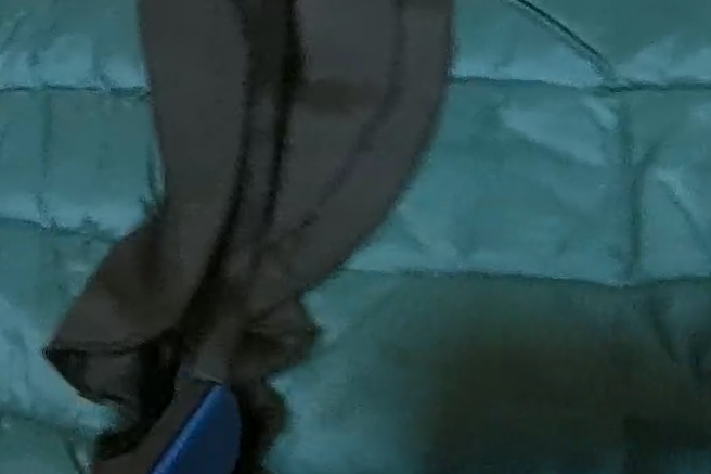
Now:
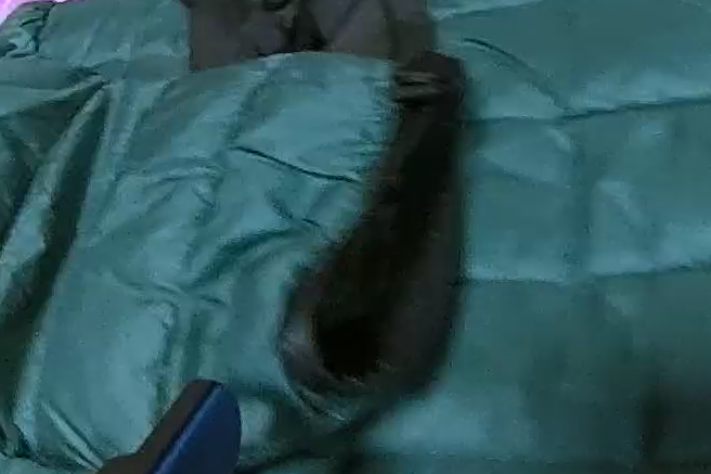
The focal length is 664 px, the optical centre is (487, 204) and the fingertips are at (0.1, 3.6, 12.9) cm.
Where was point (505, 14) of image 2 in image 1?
out of view
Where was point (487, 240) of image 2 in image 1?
[521, 225]
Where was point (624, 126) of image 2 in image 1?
[678, 106]
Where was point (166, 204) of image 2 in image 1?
[117, 156]
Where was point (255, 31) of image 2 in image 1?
out of view
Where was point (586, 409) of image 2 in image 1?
[652, 435]
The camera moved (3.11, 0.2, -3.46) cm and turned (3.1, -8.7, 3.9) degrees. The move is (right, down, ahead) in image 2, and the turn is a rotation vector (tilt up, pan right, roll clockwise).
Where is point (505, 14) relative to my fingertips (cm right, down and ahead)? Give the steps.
Same point in image 1: out of view, so can't triangulate
Depth by eye ≈ 22.3 cm
Right of the camera ≈ 0.6 cm
Down from the camera ≈ -6.6 cm
Offset = (right, down, depth) - fingertips = (0.6, -6.6, 22.3) - (0.1, 3.6, 12.9) = (0.5, -10.2, 9.4) cm
Between the fingers? no
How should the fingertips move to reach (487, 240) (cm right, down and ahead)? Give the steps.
Same point in image 1: (521, 225)
Lens distortion: small
Corrected for the turn = (521, 225) rotated by (-3.1, 8.7, -3.9) degrees = (627, 256)
Parallax in x = 627 - 487 = 140 px
Pixels from centre = 627 - 487 = 140 px
Depth = (focal length * move right - pixels from centre * move ahead) / parallax = (664 * 3.11 - 140 * (-3.46)) / 140 = (2065.04 - (-484.4)) / 140 = 2549.44 / 140 = 18.2 cm
Right of the camera = (x - centre x) * depth / focal length = (487 - 487) * 18.2 / 664 = 0.0 cm
Down from the camera = (y - centre y) * depth / focal length = (240 - 204) * 18.2 / 664 = 1.0 cm
Offset = (right, down, depth) - fingertips = (0.0, 1.0, 18.2) - (0.1, 3.6, 12.9) = (-0.1, -2.6, 5.3) cm
Between the fingers? no
